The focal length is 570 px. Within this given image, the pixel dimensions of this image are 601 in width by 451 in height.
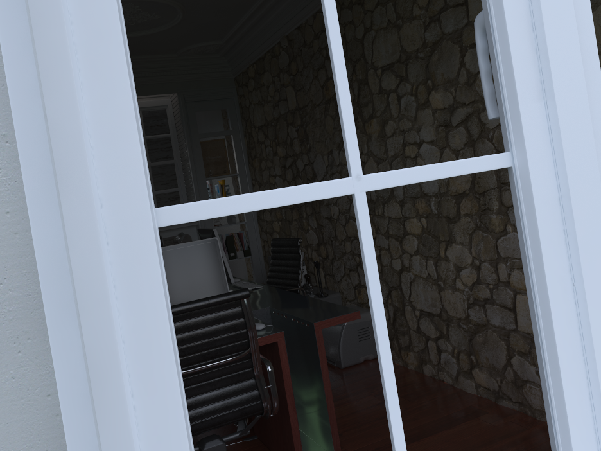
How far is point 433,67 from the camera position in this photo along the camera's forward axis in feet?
10.9

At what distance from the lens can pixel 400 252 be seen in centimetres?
400

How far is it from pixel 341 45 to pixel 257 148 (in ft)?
18.1

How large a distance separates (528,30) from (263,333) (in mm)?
2191

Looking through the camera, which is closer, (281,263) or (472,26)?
(472,26)

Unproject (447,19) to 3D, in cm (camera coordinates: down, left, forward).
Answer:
(-115, -83, 314)

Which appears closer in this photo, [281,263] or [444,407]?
[444,407]

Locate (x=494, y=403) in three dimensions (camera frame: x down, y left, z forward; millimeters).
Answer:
(1026, -1121, 3368)

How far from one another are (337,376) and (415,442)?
124 cm

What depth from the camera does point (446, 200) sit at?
3.44 m

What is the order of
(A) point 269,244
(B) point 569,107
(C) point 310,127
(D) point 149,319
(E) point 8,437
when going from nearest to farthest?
(D) point 149,319 → (E) point 8,437 → (B) point 569,107 → (C) point 310,127 → (A) point 269,244

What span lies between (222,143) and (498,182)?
4.12 m

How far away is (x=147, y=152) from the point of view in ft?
21.1

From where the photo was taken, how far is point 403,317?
411 cm

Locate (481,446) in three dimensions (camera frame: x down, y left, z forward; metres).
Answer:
(1.09, -0.90, 2.89)

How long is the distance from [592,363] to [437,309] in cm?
292

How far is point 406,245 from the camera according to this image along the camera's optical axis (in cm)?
390

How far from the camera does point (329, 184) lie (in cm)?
74

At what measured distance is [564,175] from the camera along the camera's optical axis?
33.7 inches

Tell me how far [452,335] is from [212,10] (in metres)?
3.21

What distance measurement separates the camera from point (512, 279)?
3.05 meters

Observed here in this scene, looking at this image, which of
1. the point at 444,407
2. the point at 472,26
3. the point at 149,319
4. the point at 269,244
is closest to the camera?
the point at 149,319
